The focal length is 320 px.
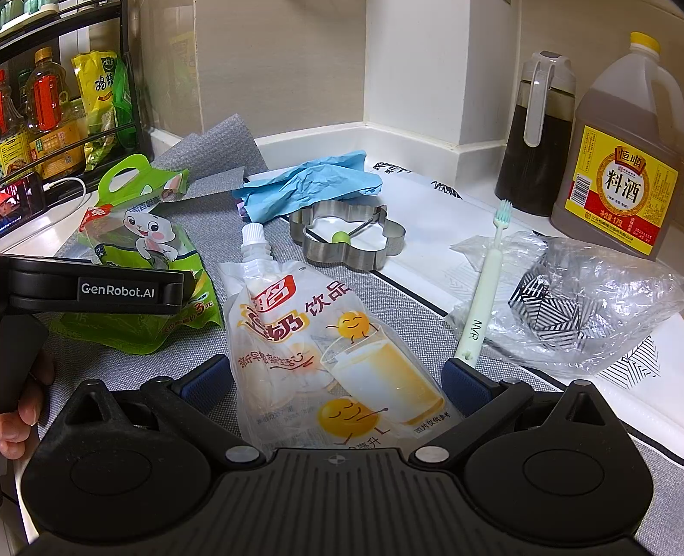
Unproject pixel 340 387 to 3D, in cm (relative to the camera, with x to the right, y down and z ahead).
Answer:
(-0.1, 4.3, 12.3)

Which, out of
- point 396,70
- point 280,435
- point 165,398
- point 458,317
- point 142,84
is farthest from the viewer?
point 142,84

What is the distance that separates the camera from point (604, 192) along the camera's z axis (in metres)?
0.233

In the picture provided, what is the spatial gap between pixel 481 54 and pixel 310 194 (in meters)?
0.251

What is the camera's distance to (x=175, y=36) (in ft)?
0.825

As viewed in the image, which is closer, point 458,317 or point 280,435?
point 280,435

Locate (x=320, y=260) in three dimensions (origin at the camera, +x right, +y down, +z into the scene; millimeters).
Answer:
(-15, -12, 216)

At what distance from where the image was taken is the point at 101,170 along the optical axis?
1.363ft

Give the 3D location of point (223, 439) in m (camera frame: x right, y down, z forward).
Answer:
(-0.026, 0.035, 0.061)

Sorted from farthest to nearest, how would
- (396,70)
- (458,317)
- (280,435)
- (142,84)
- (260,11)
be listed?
1. (142,84)
2. (396,70)
3. (260,11)
4. (458,317)
5. (280,435)

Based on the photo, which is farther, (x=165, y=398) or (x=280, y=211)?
(x=280, y=211)

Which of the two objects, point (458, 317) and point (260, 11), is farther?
point (260, 11)

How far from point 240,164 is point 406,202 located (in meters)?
0.168

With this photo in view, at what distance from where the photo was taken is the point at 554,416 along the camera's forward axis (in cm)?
6.3

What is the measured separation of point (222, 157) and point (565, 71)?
14.80 inches

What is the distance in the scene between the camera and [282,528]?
0.038 metres

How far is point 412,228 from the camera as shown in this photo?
0.859 ft

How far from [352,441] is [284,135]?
12.95 inches

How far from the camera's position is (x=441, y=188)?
32.5cm

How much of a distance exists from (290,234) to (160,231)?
0.105 meters

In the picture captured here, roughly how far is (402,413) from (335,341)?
0.048 metres

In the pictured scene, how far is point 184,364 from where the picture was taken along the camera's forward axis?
14.3cm

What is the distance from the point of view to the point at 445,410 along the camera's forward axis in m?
0.102
